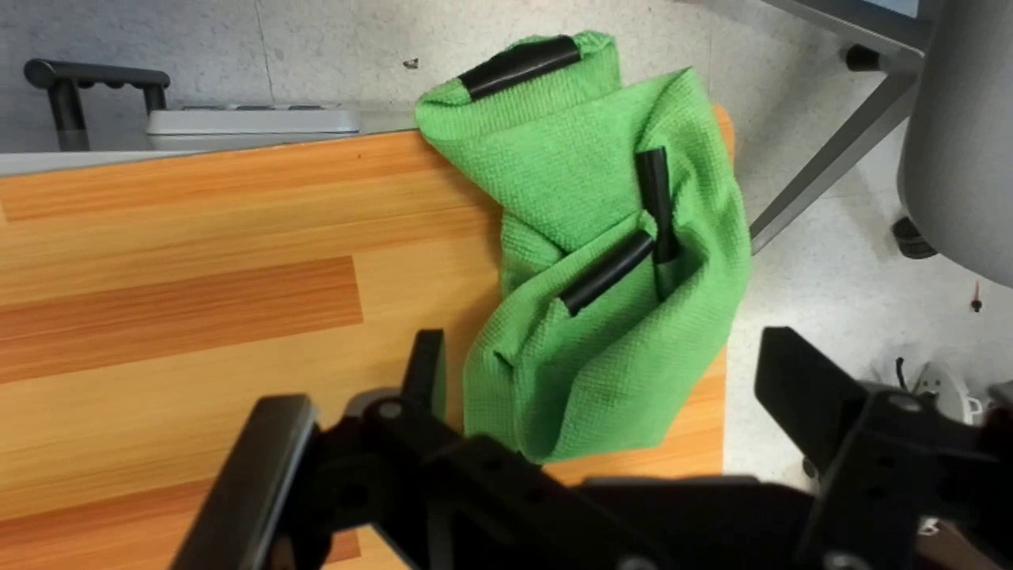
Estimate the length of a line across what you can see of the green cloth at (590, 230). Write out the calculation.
Actual size ≈ 16.3 cm
Opposite edges: (565, 67), (624, 449)
Apparent size = √((624 − 565)² + (449 − 67)²) = 387 px
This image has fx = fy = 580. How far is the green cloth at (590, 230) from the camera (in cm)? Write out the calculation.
Depth = focal length × actual size ÷ apparent size = 580 × 16.3 ÷ 387 = 24.4 cm
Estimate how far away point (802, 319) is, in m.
1.007
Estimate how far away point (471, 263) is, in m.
0.264
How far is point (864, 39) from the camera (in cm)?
74.0
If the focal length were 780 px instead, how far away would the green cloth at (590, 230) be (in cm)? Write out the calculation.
Depth = focal length × actual size ÷ apparent size = 780 × 16.3 ÷ 387 = 32.9 cm
